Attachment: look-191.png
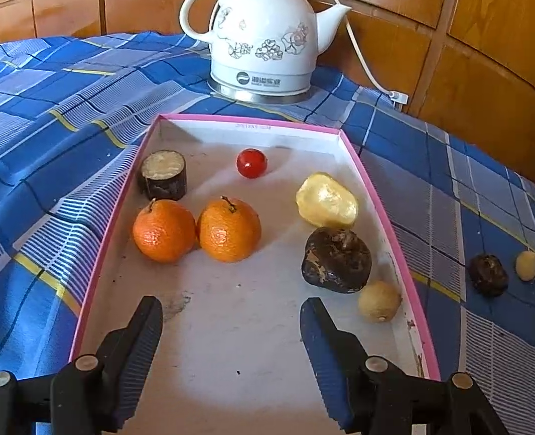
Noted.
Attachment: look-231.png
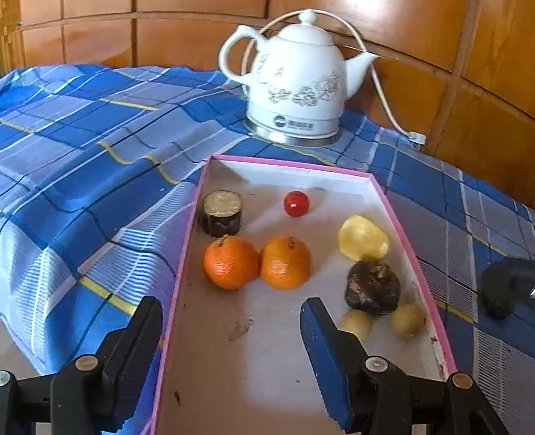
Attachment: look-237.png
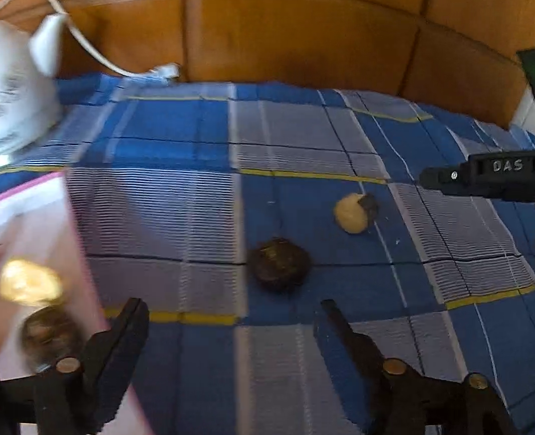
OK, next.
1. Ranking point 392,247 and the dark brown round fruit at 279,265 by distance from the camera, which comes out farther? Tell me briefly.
Point 392,247, it's more distant.
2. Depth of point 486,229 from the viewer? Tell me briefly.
About 31.0cm from the camera.
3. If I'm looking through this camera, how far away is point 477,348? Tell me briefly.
20.4cm or so.
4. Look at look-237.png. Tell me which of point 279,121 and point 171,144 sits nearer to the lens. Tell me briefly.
Point 171,144 is closest.
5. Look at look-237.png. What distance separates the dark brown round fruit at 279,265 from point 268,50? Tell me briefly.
About 37.8cm.
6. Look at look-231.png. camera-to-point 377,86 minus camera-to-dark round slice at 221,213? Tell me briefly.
Around 19.6cm, I think.
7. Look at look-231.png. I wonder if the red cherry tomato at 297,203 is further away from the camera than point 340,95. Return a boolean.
False
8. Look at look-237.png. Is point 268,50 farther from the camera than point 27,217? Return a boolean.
True
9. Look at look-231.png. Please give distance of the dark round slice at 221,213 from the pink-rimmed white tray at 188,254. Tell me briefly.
About 5.0cm, straight-line.
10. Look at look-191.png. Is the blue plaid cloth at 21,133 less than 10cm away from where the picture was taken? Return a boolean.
False
